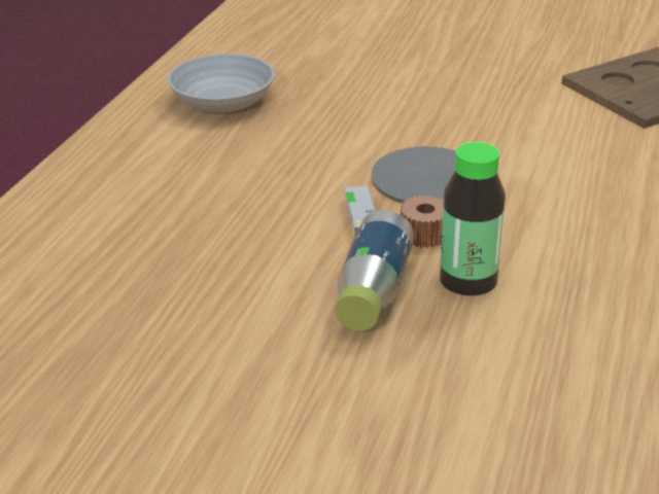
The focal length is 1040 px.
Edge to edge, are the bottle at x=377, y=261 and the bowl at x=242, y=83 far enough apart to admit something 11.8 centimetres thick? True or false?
True
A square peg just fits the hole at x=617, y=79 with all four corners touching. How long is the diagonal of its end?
3.2 centimetres
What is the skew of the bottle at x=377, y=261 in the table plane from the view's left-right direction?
76°
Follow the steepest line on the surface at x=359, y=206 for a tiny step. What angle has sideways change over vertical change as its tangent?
90°
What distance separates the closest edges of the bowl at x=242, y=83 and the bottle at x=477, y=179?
29.5 centimetres
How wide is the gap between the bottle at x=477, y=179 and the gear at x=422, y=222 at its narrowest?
2.6 centimetres
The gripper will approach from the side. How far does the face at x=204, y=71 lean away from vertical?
38°
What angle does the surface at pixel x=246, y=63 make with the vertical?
28°
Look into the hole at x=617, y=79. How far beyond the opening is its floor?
0.5 centimetres
